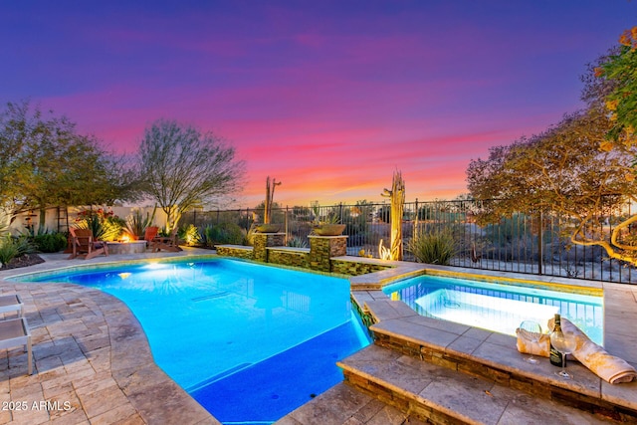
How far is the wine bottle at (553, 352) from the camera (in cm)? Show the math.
Endpoints: (556, 313), (555, 366)
True span ~ 34.1 cm
Apparent span = sqrt((556 - 555)**2 + (366 - 313)**2) = 53 px
Focal length ~ 290 px
Depth = focal length * true span / apparent span = 290 * 34.1 / 53 = 186.6 cm
